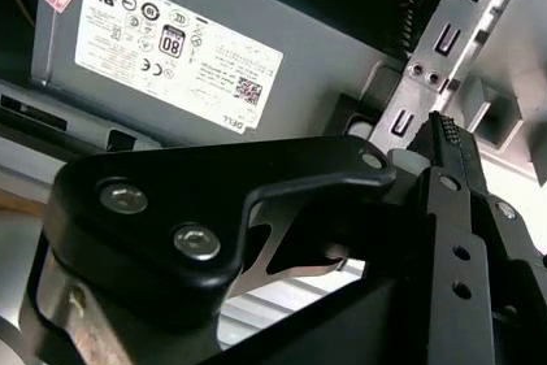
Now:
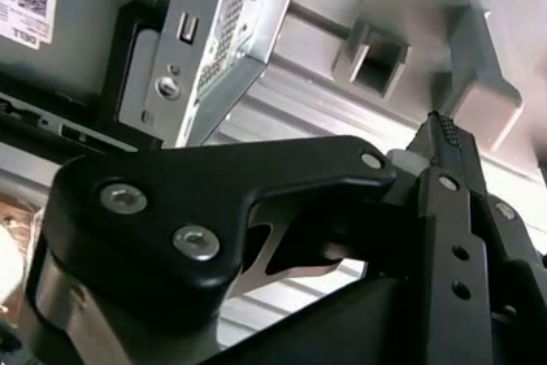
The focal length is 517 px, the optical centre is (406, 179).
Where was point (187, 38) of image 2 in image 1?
[399, 131]
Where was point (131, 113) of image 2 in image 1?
hidden
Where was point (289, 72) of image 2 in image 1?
hidden
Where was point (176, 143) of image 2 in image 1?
hidden
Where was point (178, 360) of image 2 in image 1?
on the gripper
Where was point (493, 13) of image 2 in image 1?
out of view
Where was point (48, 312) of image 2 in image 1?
on the gripper
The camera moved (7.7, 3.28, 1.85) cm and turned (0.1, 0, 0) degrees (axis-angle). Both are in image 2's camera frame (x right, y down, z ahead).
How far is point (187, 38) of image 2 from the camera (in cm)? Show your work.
In image 1: (399, 131)
Lens distortion: small
Without the rotation = (399, 131) rotated by (-0.1, 0, 0) degrees = (399, 132)
Shift in x = 399 − 187 = 212 px
Pixels from centre = 399 − 406 = -7 px
Depth = (focal length × move right − pixels from centre × move ahead) ÷ shift = (517 × 7.7 − (-7) × 1.85) ÷ 212 = (3980.9 − (-12.95)) ÷ 212 = 3993.85 ÷ 212 = 18.8 cm
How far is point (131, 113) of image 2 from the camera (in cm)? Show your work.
In image 1: hidden, so can't triangulate
Depth ≈ 20.5 cm
